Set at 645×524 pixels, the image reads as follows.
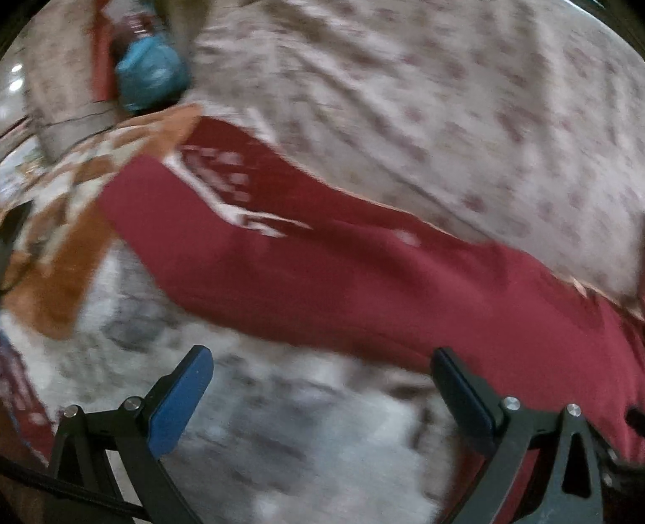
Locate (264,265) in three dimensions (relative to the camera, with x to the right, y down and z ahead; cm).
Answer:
(-5.3, 0.3, 23.1)

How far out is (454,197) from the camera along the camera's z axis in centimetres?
30.0

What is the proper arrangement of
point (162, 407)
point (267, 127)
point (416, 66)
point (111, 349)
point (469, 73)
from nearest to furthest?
point (162, 407)
point (111, 349)
point (469, 73)
point (416, 66)
point (267, 127)

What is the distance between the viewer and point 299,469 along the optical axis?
10.9 cm

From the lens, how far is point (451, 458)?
0.107 m

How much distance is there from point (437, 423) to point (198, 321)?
0.659ft

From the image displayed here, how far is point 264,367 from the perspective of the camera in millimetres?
166

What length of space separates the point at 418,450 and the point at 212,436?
0.415ft

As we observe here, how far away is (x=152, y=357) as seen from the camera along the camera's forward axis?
0.556 feet

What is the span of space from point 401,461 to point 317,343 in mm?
96

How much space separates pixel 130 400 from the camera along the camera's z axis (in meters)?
0.059

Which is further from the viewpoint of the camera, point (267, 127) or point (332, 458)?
point (267, 127)

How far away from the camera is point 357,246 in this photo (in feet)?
0.710

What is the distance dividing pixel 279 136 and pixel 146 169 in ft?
0.711

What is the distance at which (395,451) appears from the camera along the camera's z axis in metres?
0.117

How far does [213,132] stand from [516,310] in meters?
0.427

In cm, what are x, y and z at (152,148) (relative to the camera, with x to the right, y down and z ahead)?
(-21.6, -14.8, 25.3)

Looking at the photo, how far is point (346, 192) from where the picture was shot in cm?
35.8

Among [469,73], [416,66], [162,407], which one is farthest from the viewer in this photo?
[416,66]

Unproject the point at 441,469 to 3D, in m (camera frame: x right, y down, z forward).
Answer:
(0.071, 0.122, 0.103)

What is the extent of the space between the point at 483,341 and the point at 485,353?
0.036ft

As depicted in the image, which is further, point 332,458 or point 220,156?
point 220,156

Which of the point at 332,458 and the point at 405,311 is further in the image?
the point at 405,311
